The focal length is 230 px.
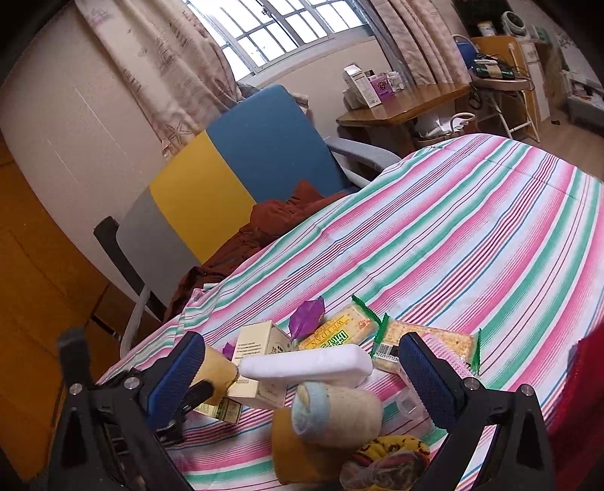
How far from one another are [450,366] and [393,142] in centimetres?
99.4

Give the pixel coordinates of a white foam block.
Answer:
(306, 366)

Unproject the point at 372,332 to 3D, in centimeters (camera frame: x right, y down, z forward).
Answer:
(7.6, 7.2, 23.2)

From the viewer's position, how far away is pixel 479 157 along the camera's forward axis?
0.312 meters

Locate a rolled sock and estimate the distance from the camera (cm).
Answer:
(336, 412), 13.7 cm

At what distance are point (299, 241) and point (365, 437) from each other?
0.354 m

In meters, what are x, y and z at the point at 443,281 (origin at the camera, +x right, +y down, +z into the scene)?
(0.162, 0.019, 0.227)

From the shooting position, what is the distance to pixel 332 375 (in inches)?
5.90

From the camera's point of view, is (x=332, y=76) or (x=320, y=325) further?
(x=332, y=76)

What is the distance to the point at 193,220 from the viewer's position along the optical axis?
0.933 meters

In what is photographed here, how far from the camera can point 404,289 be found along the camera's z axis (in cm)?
25.3

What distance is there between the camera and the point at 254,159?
2.816 ft

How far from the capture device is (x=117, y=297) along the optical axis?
4.221 feet

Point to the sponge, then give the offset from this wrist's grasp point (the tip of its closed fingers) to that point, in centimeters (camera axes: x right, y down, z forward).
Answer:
(217,368), offset (-8.9, 7.3, 8.7)

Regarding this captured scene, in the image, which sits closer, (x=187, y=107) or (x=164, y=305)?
(x=187, y=107)

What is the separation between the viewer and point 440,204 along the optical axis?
30.4 cm

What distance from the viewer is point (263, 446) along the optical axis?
199 mm

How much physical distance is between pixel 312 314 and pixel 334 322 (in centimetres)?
2.7

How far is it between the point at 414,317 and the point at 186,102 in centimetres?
120.0

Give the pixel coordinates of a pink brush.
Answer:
[453, 363]

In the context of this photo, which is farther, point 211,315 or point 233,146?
point 233,146
